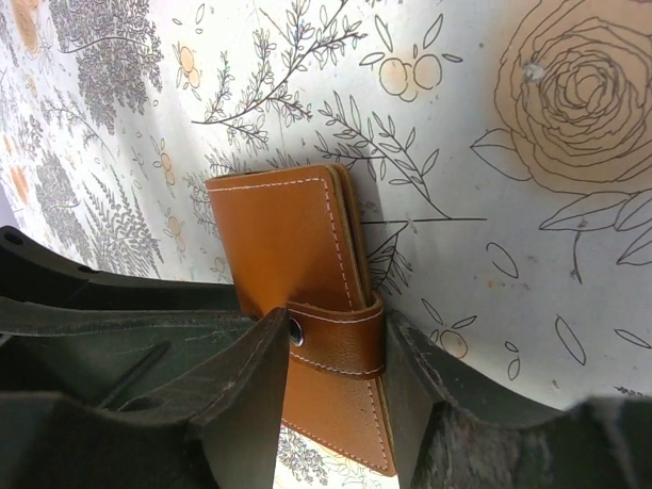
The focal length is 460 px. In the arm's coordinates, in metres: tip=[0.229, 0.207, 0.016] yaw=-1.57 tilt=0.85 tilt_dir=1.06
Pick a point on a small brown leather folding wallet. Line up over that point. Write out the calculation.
Small brown leather folding wallet: pixel (286, 212)
Spot straight below the gripper: (336, 317)
Offset right in the image ≈ -0.021 m
Offset up in the image ≈ 0.031 m
Image right, in the arm's axes = (cos(yaw), sin(yaw)) = (cos(-1.57), sin(-1.57)) = (0.001, -1.000)
Image up, in the arm's axes = (-sin(yaw), cos(yaw)) = (1.000, 0.001)
Move = offset right · image right + offset up · image up = -0.021 · (0.001, -1.000) + 0.031 · (1.000, 0.001) = (0.031, 0.021) m
Target = tip + move = (0.229, 0.207) + (0.031, 0.021) = (0.260, 0.228) m
Distance to move = √(0.031² + 0.021²) = 0.037 m
Lined up already (within 0.02 m)? 0.037 ≥ 0.02, so no
